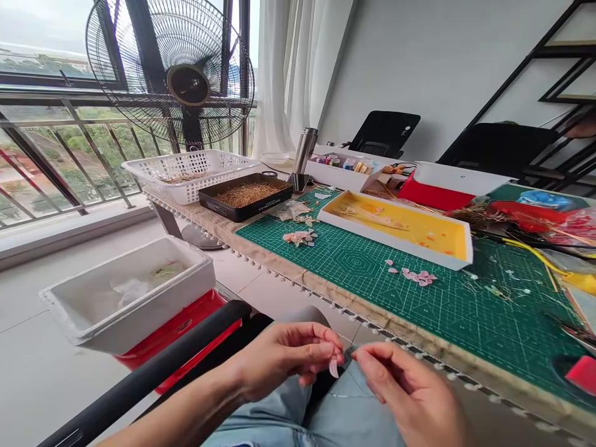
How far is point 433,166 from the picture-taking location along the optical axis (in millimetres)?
600

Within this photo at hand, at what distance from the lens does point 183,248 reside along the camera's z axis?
498 mm

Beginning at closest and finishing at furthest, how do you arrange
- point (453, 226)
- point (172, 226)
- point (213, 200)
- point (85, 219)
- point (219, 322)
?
point (219, 322) < point (213, 200) < point (453, 226) < point (172, 226) < point (85, 219)

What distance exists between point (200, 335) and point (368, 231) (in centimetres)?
46.7

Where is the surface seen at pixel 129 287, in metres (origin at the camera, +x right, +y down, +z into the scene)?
(-0.389, 0.195, 0.394)

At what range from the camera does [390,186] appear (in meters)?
0.827

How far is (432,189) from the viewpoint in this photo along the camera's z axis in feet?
2.485

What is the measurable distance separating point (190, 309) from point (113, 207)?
4.617 ft

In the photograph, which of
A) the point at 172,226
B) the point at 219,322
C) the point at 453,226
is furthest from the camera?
the point at 172,226

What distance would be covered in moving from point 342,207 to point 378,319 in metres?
0.375

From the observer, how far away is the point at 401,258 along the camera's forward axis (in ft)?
1.514

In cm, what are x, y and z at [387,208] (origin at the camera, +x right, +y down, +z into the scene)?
(26.4, -6.3, 64.7)

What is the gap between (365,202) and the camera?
65.2 centimetres

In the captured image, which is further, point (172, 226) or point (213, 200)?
point (172, 226)

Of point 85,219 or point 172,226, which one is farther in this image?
point 85,219

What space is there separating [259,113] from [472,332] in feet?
7.380

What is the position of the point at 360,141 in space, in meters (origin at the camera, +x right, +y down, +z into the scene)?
(0.603, -1.089, 2.089)

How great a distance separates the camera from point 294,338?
230mm

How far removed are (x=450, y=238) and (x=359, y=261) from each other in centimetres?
29.2

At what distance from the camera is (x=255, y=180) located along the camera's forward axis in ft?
2.000

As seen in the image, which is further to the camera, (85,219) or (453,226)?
(85,219)

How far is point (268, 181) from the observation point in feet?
2.030

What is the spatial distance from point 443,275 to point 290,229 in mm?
329
